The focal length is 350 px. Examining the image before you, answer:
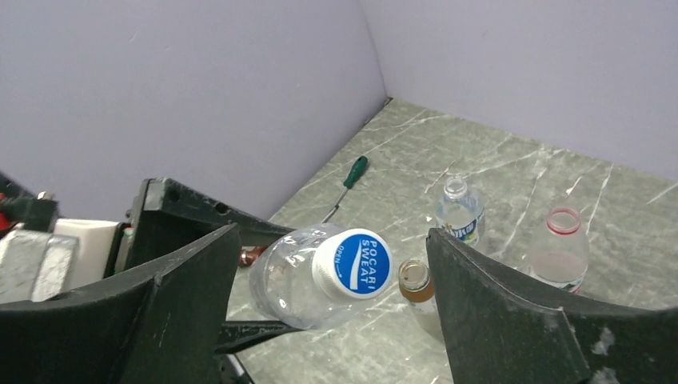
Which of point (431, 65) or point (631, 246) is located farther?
point (431, 65)

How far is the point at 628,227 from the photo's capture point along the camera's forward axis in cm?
54.5

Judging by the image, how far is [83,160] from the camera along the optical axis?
22.49 inches

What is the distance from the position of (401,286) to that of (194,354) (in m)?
0.378

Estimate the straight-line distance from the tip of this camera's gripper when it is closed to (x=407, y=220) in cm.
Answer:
56.7

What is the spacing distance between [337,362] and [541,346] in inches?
22.69

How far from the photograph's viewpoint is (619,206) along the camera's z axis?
1.872 feet

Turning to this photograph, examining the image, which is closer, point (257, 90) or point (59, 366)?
point (59, 366)

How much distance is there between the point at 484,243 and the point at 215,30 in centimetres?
61.0

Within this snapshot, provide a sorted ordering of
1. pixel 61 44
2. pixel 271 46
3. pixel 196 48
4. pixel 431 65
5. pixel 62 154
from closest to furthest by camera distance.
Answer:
pixel 61 44, pixel 62 154, pixel 196 48, pixel 271 46, pixel 431 65

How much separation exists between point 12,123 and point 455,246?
0.658m

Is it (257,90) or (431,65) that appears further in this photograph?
(431,65)

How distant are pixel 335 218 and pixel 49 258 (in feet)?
2.083

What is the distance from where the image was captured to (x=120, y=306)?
73mm

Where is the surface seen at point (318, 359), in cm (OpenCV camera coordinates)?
(-4.5, 28.8, 58.8)

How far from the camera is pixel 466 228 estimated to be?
50.4cm

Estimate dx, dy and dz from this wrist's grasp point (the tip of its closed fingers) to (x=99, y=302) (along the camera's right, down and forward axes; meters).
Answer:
(-0.043, 0.004, -0.081)

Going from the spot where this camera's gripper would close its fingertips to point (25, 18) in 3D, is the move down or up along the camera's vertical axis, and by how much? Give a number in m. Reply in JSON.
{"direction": "up", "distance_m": 0.255}

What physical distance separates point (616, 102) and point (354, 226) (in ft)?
1.654

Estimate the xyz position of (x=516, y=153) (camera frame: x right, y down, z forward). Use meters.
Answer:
(0.351, -0.076, 0.707)

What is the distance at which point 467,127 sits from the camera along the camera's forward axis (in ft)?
2.623

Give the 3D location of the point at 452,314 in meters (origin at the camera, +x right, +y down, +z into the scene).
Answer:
(0.035, 0.040, 0.113)

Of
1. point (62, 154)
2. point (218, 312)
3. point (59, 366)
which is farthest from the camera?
point (62, 154)

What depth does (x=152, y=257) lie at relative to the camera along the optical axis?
0.199 m

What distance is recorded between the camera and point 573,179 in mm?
627

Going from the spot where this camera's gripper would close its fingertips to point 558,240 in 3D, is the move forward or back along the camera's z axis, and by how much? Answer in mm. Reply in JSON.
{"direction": "forward", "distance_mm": 227}

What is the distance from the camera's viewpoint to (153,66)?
0.587 metres
